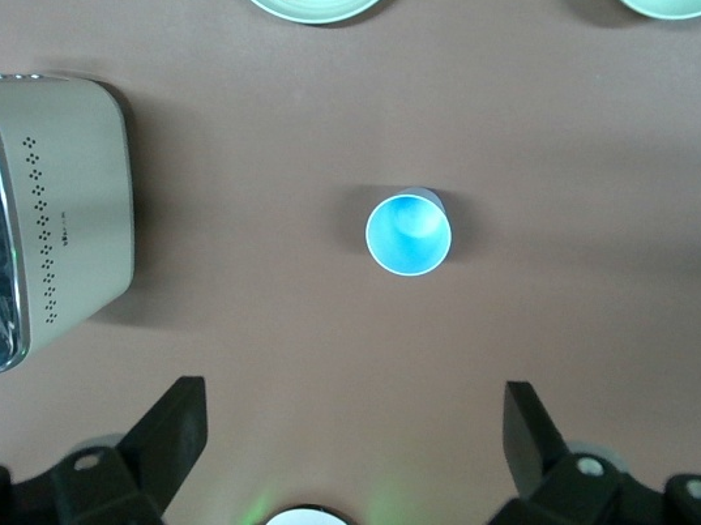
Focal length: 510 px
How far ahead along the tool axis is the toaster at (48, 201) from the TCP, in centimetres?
About 27.4 centimetres, forward only.
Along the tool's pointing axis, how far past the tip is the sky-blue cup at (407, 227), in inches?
It's 14.9 inches.
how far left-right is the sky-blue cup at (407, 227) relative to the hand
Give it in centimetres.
Should be 3.1 centimetres to the right.
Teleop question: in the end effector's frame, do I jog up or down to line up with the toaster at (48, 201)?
Shift up.
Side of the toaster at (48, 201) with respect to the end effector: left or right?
Left, that's it.
